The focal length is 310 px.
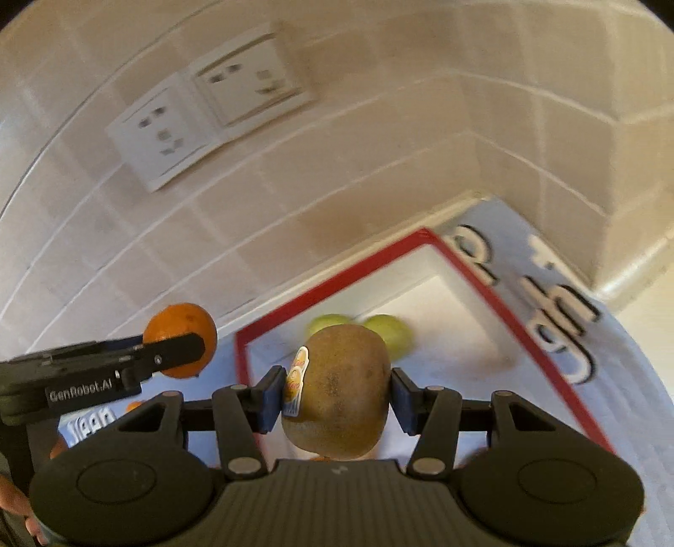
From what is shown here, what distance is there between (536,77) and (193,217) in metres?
0.329

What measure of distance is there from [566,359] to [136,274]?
0.445 m

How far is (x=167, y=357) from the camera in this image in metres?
0.164

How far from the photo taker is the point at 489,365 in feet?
0.813

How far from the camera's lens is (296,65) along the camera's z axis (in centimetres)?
21.5

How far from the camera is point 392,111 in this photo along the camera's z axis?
0.267 meters

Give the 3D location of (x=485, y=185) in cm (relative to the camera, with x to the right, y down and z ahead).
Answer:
(17.7, -13.4, 33.4)

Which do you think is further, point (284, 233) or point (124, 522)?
point (284, 233)

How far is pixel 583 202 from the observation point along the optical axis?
7.13 inches

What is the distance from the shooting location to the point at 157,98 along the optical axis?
197mm

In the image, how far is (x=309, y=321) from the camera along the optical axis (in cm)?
32.4

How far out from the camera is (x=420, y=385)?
0.266 metres

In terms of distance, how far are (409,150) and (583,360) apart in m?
0.265

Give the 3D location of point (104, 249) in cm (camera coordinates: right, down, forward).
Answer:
(-25.6, -5.3, 27.6)

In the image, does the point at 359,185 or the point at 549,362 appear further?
the point at 359,185

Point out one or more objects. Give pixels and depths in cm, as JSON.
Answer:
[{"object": "kiwi", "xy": [337, 391], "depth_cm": 11.3}]

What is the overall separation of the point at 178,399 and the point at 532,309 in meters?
0.290

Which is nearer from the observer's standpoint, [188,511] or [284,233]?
[188,511]
